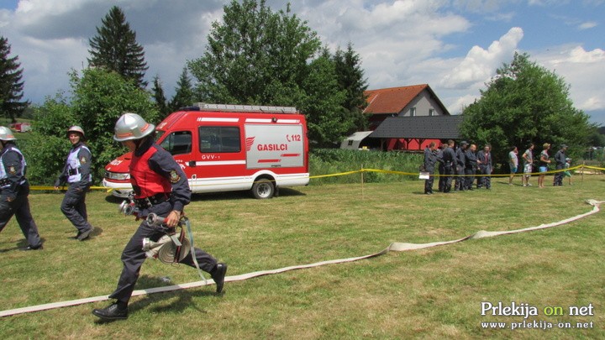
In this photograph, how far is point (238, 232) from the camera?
7883mm

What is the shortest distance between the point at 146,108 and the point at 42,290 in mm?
11584

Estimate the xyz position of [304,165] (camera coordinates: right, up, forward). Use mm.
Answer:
(67, 134, 13156)

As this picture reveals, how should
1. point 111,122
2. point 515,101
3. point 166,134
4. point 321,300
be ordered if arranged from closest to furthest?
point 321,300, point 166,134, point 111,122, point 515,101

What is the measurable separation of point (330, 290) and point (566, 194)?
13.6 meters

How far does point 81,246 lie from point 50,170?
9.39 meters

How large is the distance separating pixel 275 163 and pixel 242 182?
1187mm

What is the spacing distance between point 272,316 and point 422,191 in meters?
12.2

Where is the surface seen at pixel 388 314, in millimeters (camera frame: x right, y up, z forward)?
(860, -1442, 4121)

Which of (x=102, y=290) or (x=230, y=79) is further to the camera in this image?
(x=230, y=79)

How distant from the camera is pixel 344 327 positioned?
151 inches

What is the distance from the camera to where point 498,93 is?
29859 mm

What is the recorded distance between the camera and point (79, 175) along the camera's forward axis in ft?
23.4

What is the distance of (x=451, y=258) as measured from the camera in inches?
234

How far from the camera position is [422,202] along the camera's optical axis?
39.2 feet

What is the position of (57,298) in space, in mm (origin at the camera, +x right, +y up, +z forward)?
(-2723, -1429, 4590)

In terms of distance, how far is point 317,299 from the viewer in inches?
177

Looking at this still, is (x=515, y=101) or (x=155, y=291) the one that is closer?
(x=155, y=291)

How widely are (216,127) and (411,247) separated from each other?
7.00m

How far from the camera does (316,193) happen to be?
47.1ft

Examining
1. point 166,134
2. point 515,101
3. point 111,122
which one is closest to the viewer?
point 166,134

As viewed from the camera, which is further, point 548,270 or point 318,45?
point 318,45

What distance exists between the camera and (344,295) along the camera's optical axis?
4.61 meters
